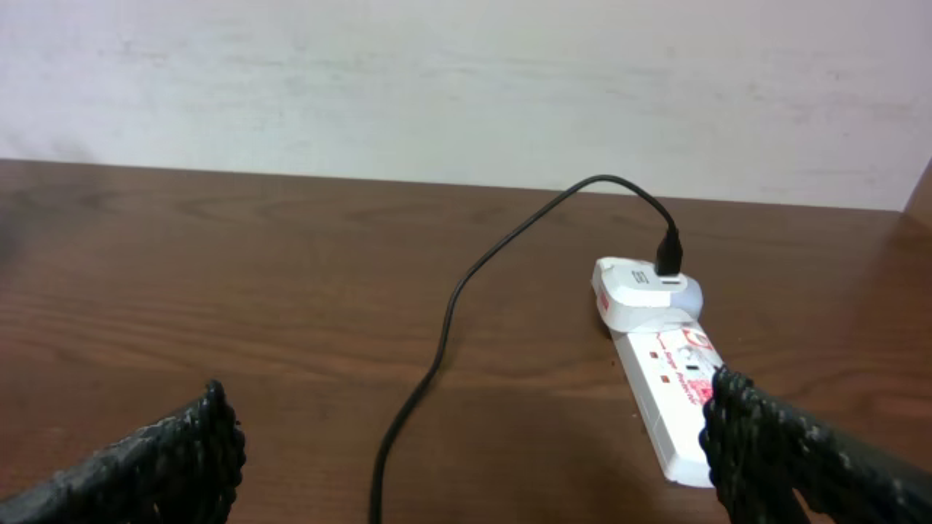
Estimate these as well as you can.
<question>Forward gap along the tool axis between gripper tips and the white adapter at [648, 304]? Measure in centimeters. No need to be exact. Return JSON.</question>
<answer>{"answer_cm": 22}</answer>
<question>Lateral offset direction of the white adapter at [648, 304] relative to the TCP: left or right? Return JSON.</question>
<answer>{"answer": "right"}</answer>
